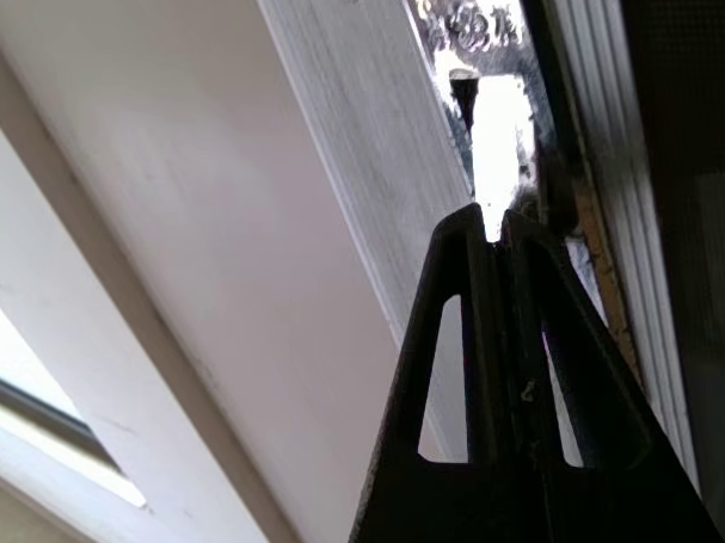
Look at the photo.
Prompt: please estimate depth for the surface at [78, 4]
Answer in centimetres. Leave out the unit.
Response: 56.0

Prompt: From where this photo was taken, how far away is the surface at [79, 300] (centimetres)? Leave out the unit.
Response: 90.0

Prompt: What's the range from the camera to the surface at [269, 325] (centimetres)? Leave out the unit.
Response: 70.1

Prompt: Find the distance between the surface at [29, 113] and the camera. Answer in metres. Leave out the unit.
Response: 0.731

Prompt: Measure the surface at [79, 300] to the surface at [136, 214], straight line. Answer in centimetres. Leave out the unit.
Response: 22.0

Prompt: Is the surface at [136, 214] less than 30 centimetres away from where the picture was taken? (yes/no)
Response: no

